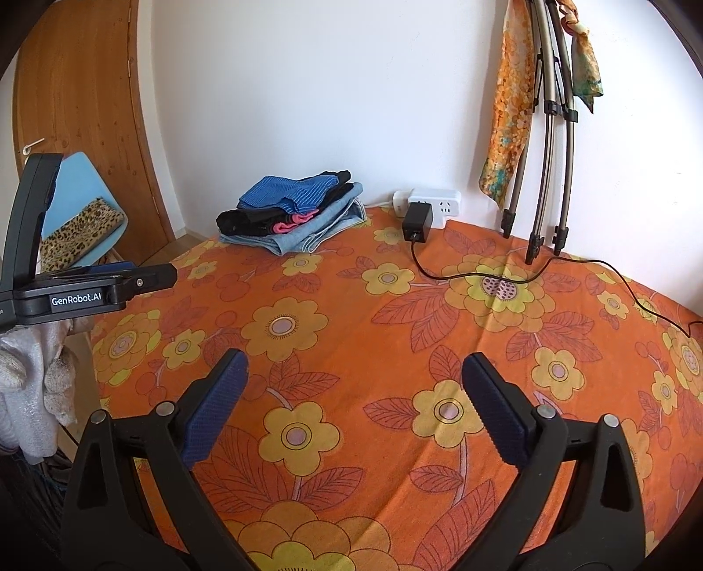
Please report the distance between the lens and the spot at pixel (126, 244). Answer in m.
1.234 m.
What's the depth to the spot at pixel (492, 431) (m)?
0.078 m.
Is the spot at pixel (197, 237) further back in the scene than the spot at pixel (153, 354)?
Yes.
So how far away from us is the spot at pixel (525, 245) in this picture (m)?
0.428 m.
